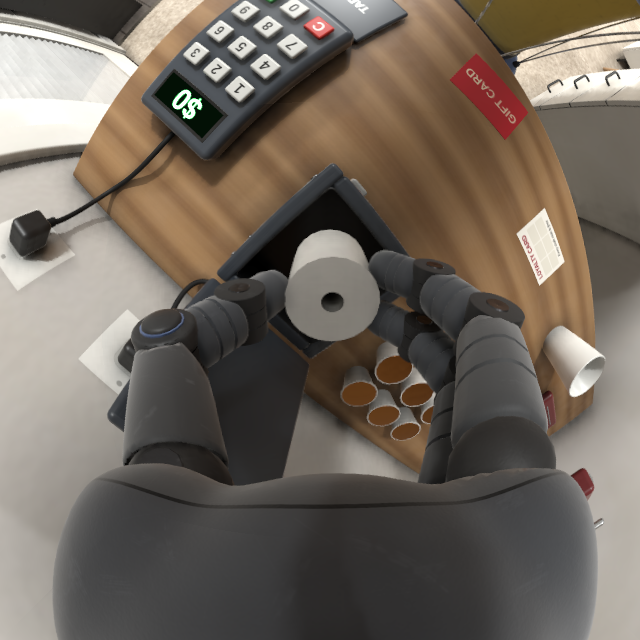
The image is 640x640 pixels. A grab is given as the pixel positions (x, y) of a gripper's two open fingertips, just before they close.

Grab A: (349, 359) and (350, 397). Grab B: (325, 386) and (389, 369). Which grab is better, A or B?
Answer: A

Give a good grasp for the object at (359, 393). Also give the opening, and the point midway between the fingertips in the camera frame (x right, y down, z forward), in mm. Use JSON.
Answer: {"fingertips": [[336, 390], [382, 377]], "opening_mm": 64, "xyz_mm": [52, 85, 360]}

